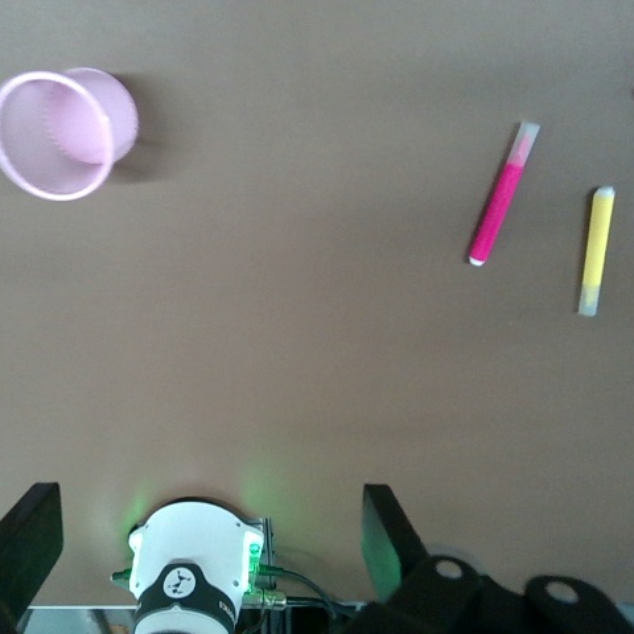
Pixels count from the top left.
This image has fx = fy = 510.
Counting only the direction the gripper points, the pink marker is ahead of the jaw tips by 31.2 cm.
Pointing the fingers straight at the pink marker calls for a shift of 24.7 cm to the right and 15.7 cm up.
